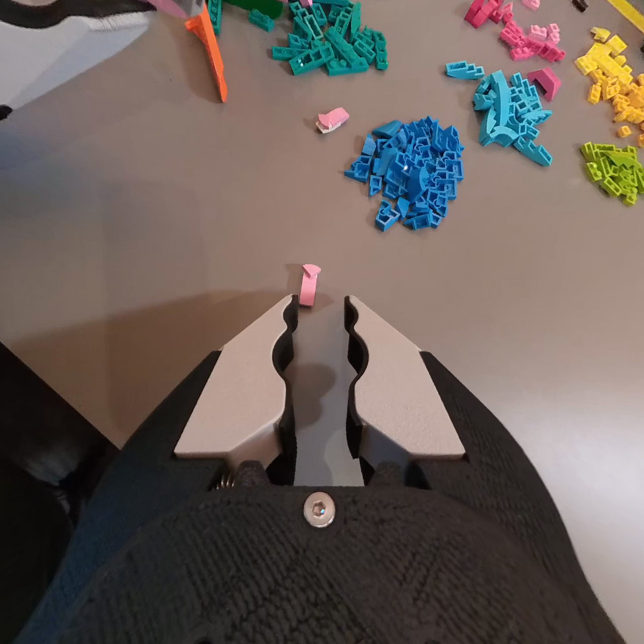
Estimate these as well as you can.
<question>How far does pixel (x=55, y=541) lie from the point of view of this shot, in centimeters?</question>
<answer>15.9cm</answer>
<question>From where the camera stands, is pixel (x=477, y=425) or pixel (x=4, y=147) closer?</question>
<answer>pixel (x=477, y=425)</answer>
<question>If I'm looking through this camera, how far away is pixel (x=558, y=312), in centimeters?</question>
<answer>18.9cm</answer>
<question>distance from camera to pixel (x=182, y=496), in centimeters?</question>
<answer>5.6cm</answer>
